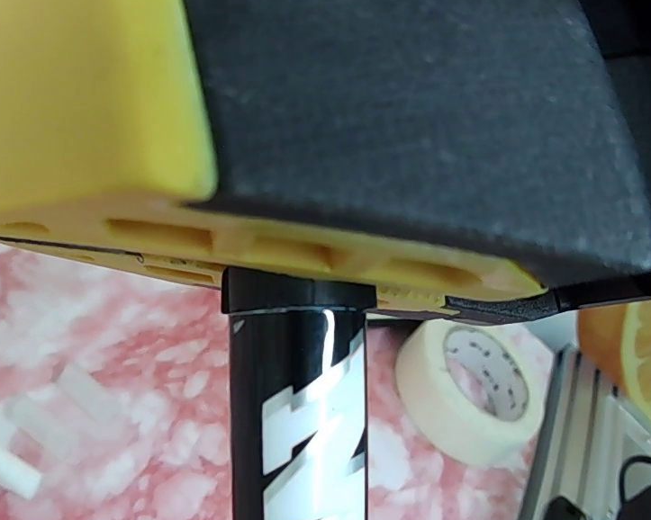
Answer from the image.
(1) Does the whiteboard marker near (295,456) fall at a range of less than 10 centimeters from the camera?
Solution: yes
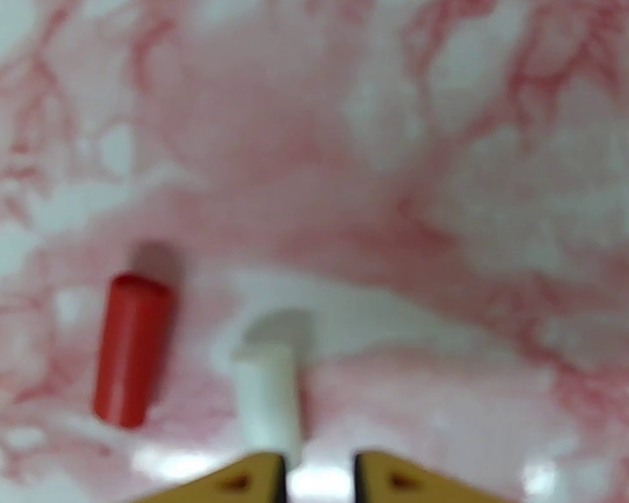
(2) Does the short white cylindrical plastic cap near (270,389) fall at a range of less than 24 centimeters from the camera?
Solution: yes
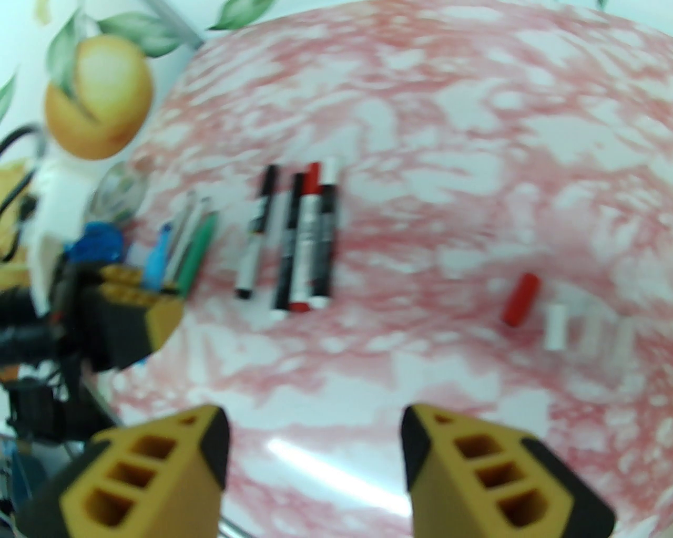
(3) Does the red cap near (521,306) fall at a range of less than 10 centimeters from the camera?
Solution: no
